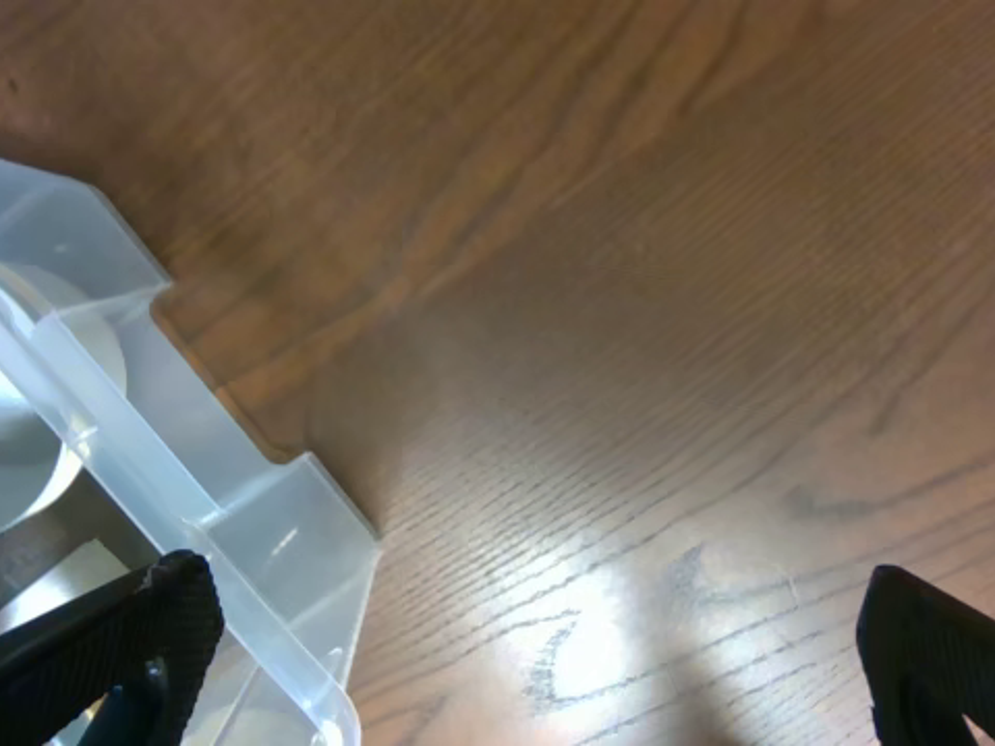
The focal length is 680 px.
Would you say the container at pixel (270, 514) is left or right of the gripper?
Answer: left
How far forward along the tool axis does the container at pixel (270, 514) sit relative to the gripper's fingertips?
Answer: 16.3 cm
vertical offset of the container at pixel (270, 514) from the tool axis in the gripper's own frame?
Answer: down by 10.5 cm
